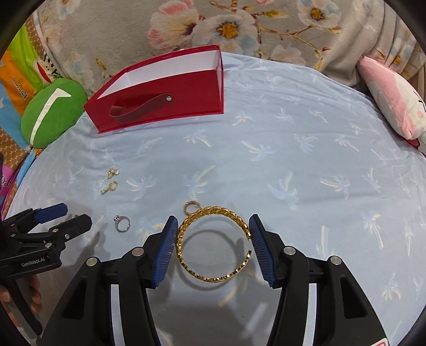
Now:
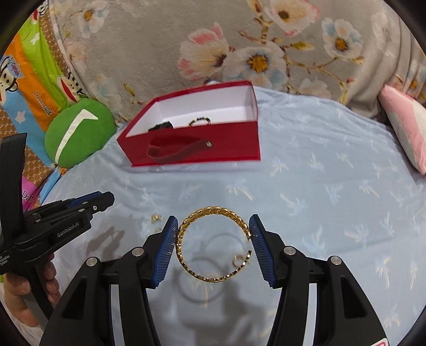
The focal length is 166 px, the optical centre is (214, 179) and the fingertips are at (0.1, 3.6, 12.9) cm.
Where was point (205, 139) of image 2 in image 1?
[165, 93]
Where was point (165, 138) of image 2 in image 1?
[129, 99]
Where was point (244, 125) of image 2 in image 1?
[204, 75]
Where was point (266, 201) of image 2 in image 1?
[226, 147]
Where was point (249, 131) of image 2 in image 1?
[210, 82]
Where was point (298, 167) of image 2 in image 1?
[265, 119]
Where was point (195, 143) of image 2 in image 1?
[156, 98]
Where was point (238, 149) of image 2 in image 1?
[200, 104]
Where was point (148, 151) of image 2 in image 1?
[111, 112]
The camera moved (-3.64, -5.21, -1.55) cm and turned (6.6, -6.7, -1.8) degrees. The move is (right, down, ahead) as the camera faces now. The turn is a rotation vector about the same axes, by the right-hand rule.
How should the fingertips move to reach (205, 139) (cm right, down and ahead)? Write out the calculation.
Match in image 1: (165, 93)
Lens distortion: too large to triangulate
Estimated depth ≈ 30.6 cm
Right of the camera ≈ -1.5 cm
Down from the camera ≈ -7.4 cm
Offset = (right, down, depth) - fingertips = (-1.5, -7.4, 30.6) - (0.1, 3.6, 12.9) = (-1.6, -11.0, 17.7) cm
Between the fingers? no
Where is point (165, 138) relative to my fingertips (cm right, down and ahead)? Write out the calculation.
Match in image 1: (129, 99)
Lens distortion: too large to triangulate
Estimated depth ≈ 31.8 cm
Right of the camera ≈ -9.9 cm
Down from the camera ≈ -8.2 cm
Offset = (right, down, depth) - fingertips = (-9.9, -8.2, 31.8) - (0.1, 3.6, 12.9) = (-10.0, -11.8, 18.9) cm
Between the fingers? no
